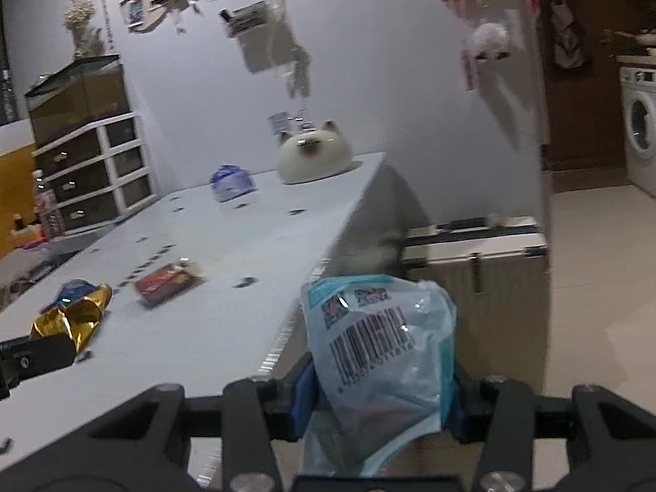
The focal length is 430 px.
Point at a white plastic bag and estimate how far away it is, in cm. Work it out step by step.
Location: (379, 333)
Endpoints: (317, 376), (453, 376)
Span in pixels = 453 - 317 = 136 px
Physical span ≈ 3.8 cm
Distance from the camera = focal length · physical span / span in pixels = 430 · 3.8 / 136 = 12.0 cm
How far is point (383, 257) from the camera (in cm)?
87.4
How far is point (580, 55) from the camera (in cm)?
264.5
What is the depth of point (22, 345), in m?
0.15
